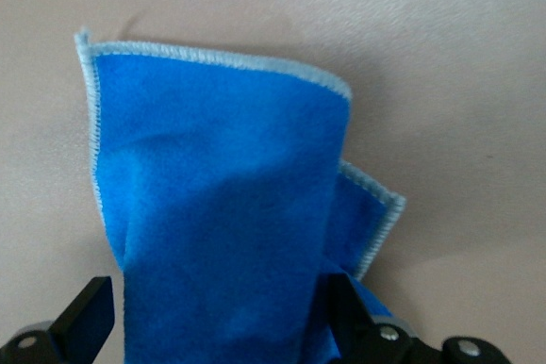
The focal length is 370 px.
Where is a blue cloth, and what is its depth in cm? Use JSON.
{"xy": [230, 202], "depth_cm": 13.3}
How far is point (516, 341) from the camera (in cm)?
16.0
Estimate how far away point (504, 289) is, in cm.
15.5
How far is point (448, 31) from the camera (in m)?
0.133
